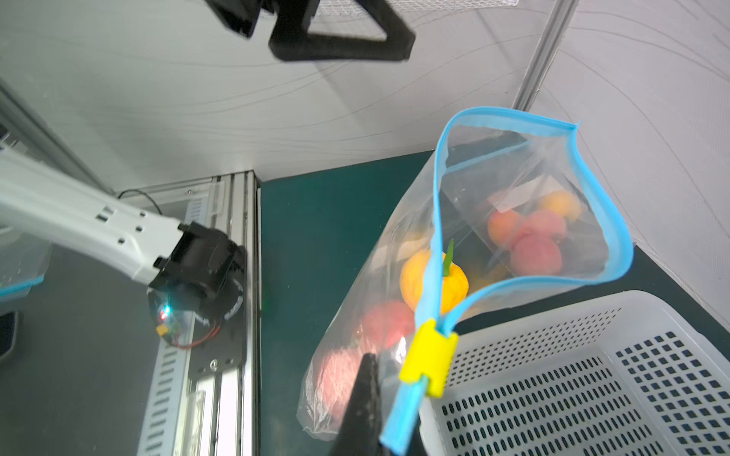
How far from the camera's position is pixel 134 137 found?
491 millimetres

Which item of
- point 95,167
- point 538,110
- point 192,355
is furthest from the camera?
point 538,110

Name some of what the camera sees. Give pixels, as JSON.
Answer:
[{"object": "yellow slider", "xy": [428, 361]}]

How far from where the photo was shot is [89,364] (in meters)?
0.360

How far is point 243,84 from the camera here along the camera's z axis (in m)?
0.480

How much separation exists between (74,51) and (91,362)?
433 millimetres

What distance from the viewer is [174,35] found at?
1.344 ft

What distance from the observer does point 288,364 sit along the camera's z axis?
0.373m

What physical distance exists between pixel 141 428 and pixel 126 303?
189 mm

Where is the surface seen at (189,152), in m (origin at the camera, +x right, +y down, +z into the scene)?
(-0.387, -0.139, 0.538)

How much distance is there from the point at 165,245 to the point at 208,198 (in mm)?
315

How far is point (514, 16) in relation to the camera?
53.5 centimetres

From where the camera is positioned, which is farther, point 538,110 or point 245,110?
point 538,110

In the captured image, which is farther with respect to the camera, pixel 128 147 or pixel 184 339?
pixel 128 147

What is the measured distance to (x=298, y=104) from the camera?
531 millimetres

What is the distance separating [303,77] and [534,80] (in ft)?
1.839

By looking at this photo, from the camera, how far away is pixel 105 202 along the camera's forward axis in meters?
0.260

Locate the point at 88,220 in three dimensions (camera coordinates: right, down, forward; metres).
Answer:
(-0.274, -0.002, 0.245)
